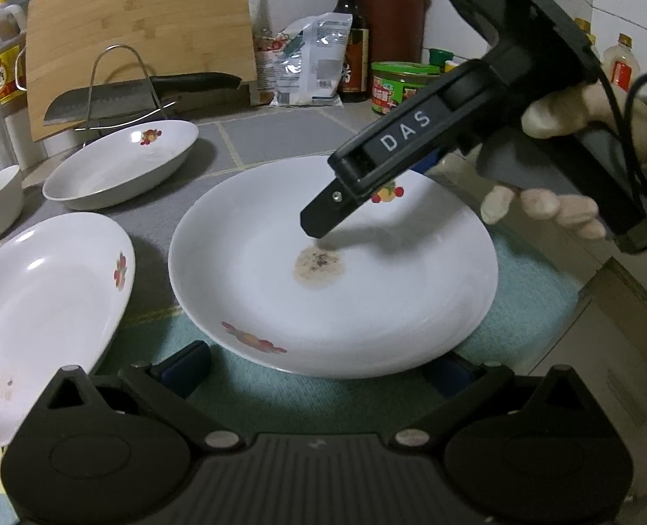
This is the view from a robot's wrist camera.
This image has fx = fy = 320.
measured depth of the surface at (225, 22) - 13.9 inches
the surface at (371, 146) depth from viewpoint - 4.4 inches
camera proximity the surface at (127, 434) vs the surface at (112, 155) - the surface at (127, 434)
depth of the surface at (405, 236) - 8.2 inches
nearest to cam (the surface at (287, 270)|the surface at (176, 263)) - the surface at (176, 263)
